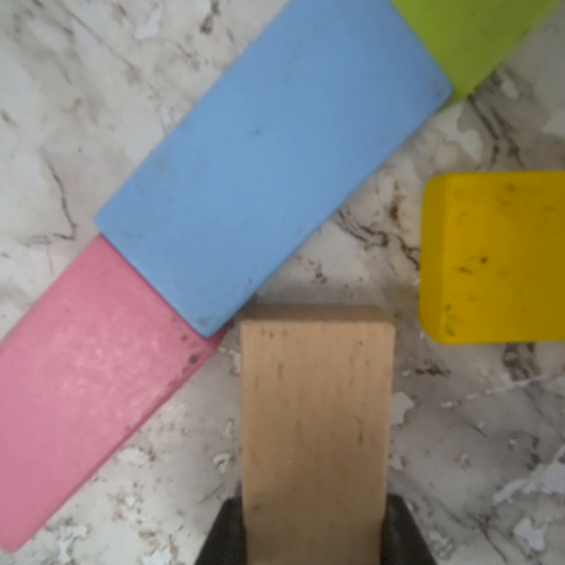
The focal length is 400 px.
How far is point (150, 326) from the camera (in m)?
0.07
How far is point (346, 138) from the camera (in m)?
0.07
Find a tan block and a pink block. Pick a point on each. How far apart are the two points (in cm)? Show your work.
Tan block: at (316, 399), depth ≈ 7.6 cm
Pink block: at (62, 393), depth ≈ 7.6 cm
Difference in the image plane ≈ 4.8 cm
Depth difference = 7.6 − 7.6 = 0.0 cm
Distance = √(difference in the image plane² + depth difference²) = √(4.8² + 0.0²) = 4.8 cm
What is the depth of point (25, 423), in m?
0.08
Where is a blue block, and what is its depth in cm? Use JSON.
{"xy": [272, 189], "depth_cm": 7.0}
